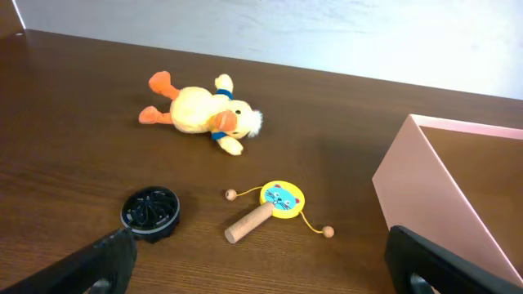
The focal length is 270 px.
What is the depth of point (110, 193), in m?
0.278
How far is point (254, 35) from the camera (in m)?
0.565
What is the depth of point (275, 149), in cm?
36.9
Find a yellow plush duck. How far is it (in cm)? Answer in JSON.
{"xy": [204, 113], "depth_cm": 33.7}
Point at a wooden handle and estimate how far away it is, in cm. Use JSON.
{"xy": [243, 225], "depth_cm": 25.1}
